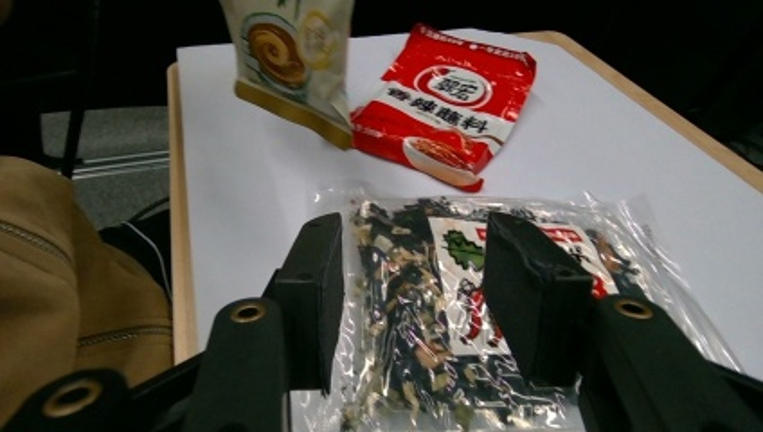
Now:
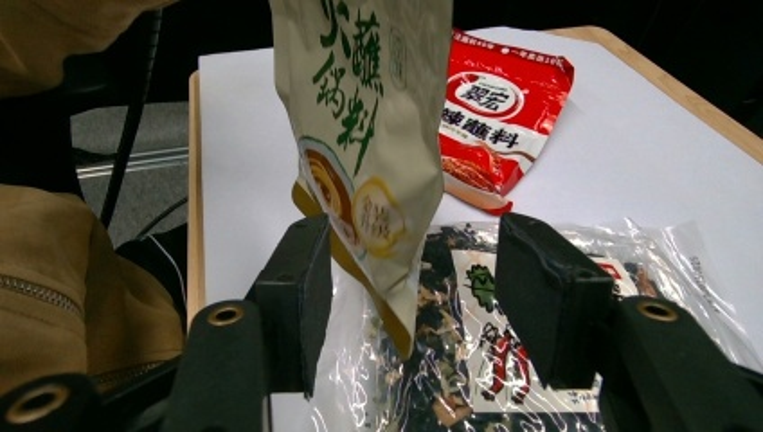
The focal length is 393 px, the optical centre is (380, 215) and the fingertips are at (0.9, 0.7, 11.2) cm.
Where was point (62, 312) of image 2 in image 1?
[54, 260]
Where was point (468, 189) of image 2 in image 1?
[442, 168]
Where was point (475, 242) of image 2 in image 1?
[451, 211]
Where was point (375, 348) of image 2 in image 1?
[360, 305]
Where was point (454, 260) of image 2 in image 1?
[431, 225]
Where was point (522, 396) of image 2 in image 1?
[497, 341]
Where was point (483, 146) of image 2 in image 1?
[455, 131]
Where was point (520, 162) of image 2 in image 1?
[490, 145]
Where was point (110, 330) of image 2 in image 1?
[97, 295]
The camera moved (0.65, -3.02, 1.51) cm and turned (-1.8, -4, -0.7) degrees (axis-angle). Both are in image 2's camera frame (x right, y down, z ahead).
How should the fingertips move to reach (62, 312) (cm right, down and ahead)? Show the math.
Same point in image 1: (54, 260)
Lens distortion: small
Without the rotation = (54, 260) rotated by (1.8, 4, 0.7) degrees = (98, 242)
Parallax in y = 242 − 312 = -70 px
Pixels from centre = 242 − 215 = 27 px
Depth = (focal length × move down − pixels from centre × move ahead) / parallax = (393 × (-3.02) − 27 × 1.51) / (-70) = (-1186.86 − 40.77) / (-70) = -1227.63 / (-70) = 17.5 cm
Right of the camera ≈ -14.4 cm
Down from the camera ≈ 4.4 cm
From the fingertips = (right, down, depth) − fingertips = (-14.4, 4.4, 17.5) − (0.9, 0.7, 11.2) = (-15.3, 3.7, 6.3) cm
Is that point where the fingertips would close? no
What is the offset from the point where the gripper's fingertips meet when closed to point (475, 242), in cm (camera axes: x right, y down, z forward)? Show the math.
Same point in image 1: (451, 211)
Lens distortion: small
Without the rotation = (451, 211) rotated by (1.8, 4, 0.7) degrees = (480, 200)
Parallax in y = 200 − 242 = -42 px
Pixels from centre = 200 − 215 = -15 px
Depth = (focal length × move down − pixels from centre × move ahead) / parallax = (393 × (-3.02) − (-15) × 1.51) / (-42) = (-1186.86 − (-22.65)) / (-42) = -1164.21 / (-42) = 27.7 cm
Right of the camera = (x − centre x) × depth / focal length = (475 − 380) × 27.7 / 393 = 6.7 cm
Down from the camera = (y − centre y) × depth / focal length = (242 − 215) × 27.7 / 393 = 1.9 cm
From the fingertips = (right, down, depth) − fingertips = (6.7, 1.9, 27.7) − (0.9, 0.7, 11.2) = (5.8, 1.2, 16.5) cm
Is that point where the fingertips would close? no
